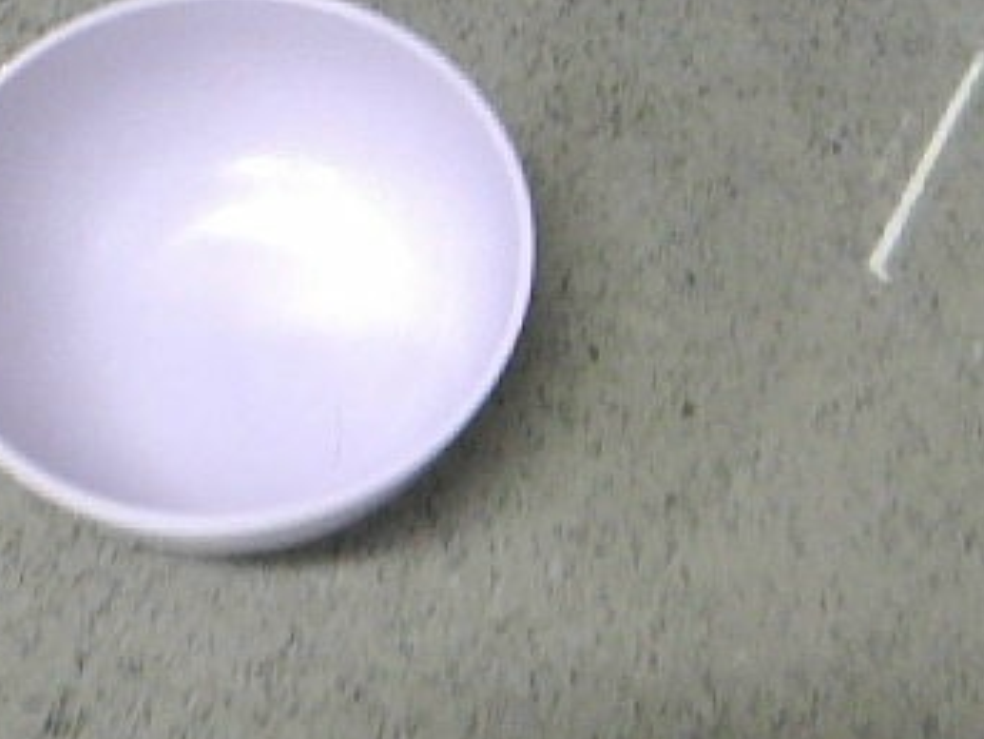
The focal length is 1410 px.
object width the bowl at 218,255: 13.4cm
